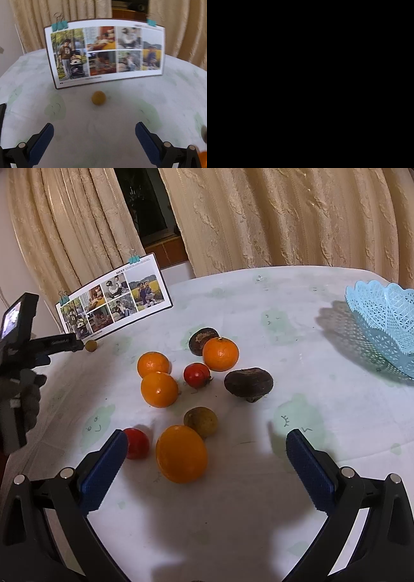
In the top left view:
Between the photo board near (105, 53) and the small yellow-brown fruit near (98, 97), which is nearer the lens?

The small yellow-brown fruit

From this vantage point, how far off is the round table near (112, 150)?

About 127 millimeters

From the camera, how far is pixel (16, 71)?

About 286 millimeters

Checking: how far is pixel (56, 49) from my camera right now?

About 183 millimeters

